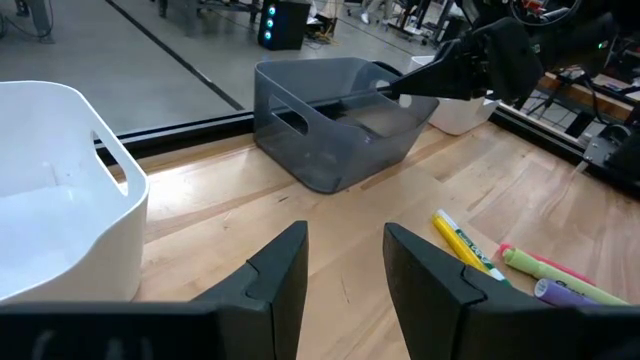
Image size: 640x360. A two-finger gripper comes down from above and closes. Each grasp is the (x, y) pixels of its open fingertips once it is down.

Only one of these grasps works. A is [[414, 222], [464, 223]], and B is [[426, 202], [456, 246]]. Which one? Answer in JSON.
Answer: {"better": "A", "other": "finger_hits_object"}

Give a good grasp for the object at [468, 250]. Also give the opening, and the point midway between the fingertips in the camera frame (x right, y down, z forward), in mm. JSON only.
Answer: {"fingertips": [[433, 249], [480, 240]], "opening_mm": 64, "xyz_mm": [133, 61, 314]}

